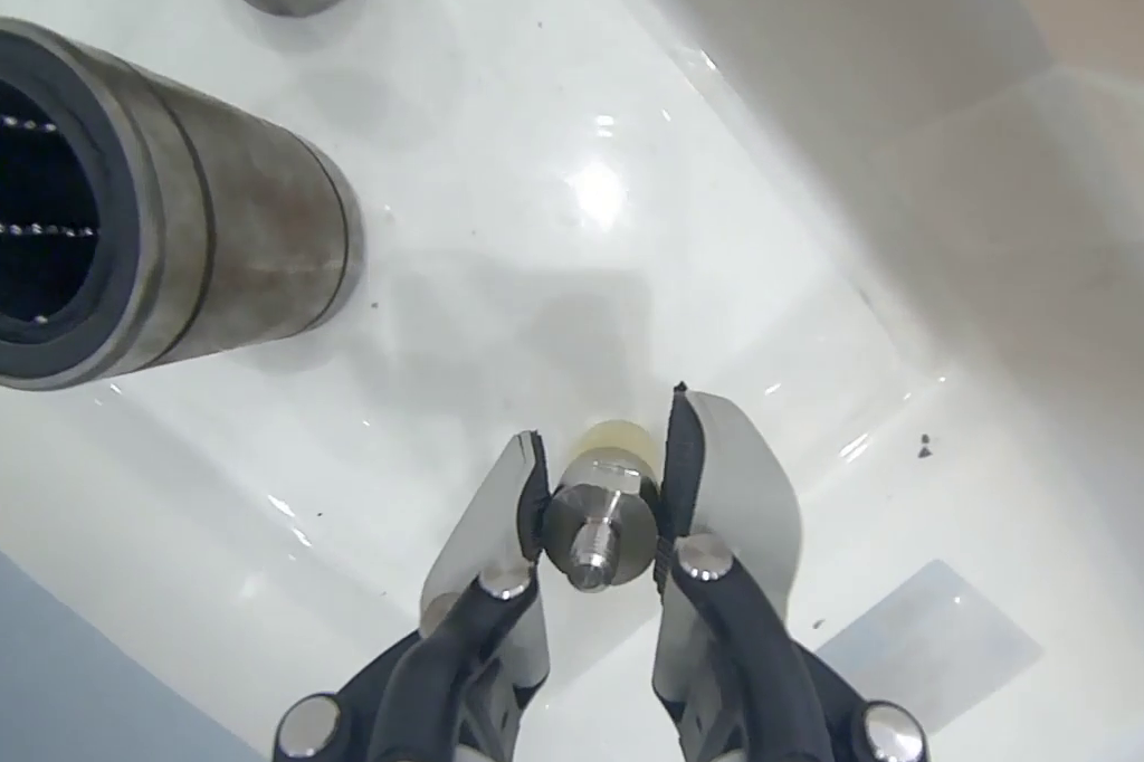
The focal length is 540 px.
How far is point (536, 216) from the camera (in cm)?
13.5
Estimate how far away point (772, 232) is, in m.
0.137
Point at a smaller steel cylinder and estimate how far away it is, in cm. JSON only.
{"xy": [108, 219], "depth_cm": 6.9}
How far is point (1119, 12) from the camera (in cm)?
11.6
